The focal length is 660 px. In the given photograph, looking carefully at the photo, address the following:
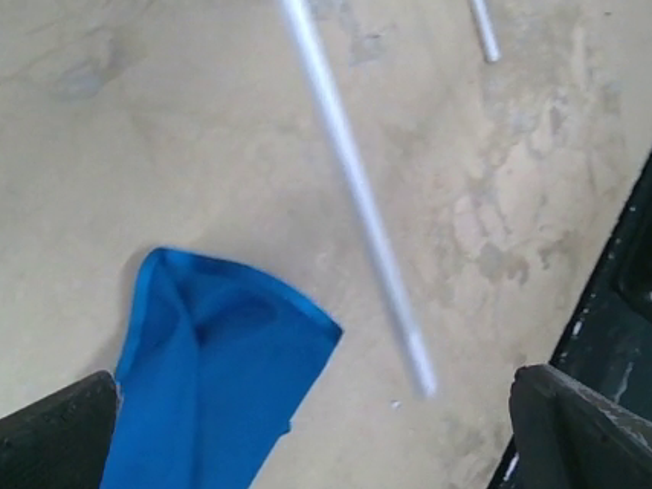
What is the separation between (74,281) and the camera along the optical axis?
338mm

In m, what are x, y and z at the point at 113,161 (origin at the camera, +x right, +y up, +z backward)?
(-0.111, 0.043, -0.351)

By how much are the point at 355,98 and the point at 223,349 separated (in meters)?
0.183

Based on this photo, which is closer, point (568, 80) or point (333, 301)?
point (333, 301)

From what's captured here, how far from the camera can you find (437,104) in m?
0.446

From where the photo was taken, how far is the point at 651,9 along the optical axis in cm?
55.3

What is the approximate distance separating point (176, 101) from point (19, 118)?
3.13 inches

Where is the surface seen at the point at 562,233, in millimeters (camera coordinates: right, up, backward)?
(180, 9, -490)

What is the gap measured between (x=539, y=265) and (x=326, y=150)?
0.187 metres

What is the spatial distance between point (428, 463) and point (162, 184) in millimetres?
243

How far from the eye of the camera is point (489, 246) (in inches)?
18.02

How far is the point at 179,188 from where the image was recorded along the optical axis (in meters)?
0.365

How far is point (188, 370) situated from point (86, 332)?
6.1 centimetres

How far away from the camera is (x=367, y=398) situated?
0.406 m

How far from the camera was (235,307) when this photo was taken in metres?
0.336

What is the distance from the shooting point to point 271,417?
0.347 metres

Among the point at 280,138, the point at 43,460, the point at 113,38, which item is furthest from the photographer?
the point at 280,138

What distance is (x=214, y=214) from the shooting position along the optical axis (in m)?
0.373

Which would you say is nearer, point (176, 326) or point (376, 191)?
point (176, 326)

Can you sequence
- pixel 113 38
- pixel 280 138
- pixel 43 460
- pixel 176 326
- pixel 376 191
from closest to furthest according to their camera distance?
pixel 43 460 < pixel 176 326 < pixel 113 38 < pixel 280 138 < pixel 376 191

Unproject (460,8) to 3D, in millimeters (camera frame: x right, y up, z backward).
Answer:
(94, 165, -461)

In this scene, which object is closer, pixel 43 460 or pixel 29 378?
pixel 43 460

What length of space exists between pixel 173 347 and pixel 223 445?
5.9 cm
